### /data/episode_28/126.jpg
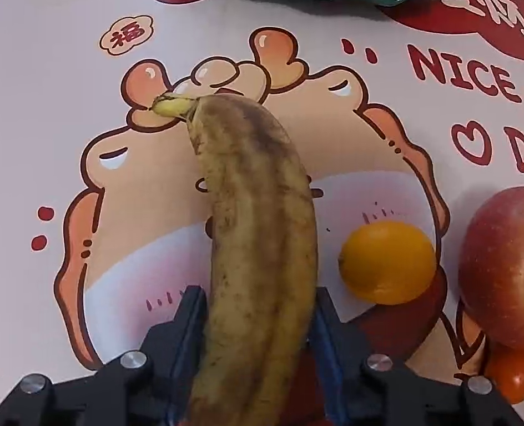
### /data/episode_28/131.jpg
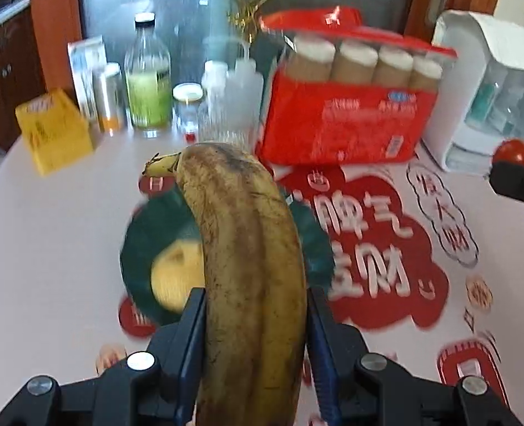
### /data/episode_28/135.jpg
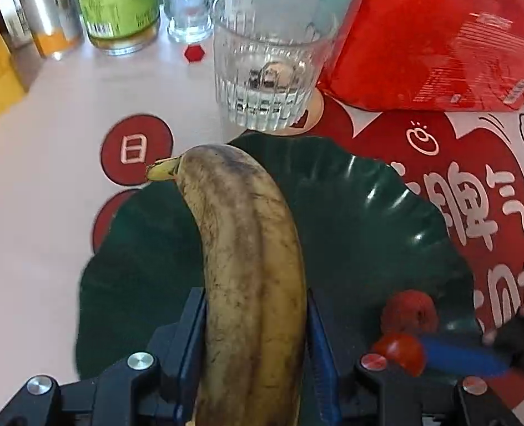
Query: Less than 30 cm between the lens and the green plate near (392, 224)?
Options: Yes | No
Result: Yes
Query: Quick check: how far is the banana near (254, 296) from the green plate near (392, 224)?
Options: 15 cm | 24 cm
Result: 15 cm
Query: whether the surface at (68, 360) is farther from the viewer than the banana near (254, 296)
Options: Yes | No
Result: Yes
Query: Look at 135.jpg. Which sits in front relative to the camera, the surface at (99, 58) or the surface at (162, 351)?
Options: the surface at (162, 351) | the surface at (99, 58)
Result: the surface at (162, 351)
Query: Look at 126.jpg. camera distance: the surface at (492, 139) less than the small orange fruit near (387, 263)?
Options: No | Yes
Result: No
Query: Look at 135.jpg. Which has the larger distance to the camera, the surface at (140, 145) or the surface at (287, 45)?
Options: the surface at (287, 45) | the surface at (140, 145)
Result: the surface at (140, 145)
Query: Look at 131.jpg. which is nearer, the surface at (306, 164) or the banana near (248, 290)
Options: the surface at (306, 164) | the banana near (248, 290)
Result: the banana near (248, 290)
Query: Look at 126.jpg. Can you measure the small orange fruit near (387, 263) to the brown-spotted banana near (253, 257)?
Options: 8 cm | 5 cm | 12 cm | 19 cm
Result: 5 cm
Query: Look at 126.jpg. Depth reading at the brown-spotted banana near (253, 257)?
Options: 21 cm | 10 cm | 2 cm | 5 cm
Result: 10 cm
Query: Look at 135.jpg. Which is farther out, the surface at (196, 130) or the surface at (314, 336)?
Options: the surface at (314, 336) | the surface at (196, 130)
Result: the surface at (196, 130)
